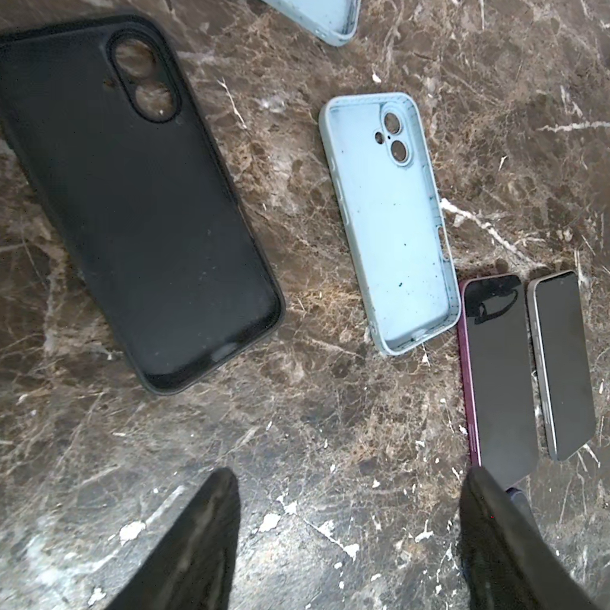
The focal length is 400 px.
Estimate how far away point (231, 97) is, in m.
0.208
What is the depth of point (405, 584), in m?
0.245
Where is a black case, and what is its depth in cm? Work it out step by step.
Pixel: (127, 200)
Opposite edges: (56, 228), (214, 145)
Size in pixels = sqrt((214 - 56)^2 + (228 - 145)^2) = 178 px
True size ≈ 7.5 cm
Distance from the camera = focal length * true size / size in pixels = 400 * 7.5 / 178 = 16.9 cm
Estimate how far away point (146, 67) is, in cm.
18.6
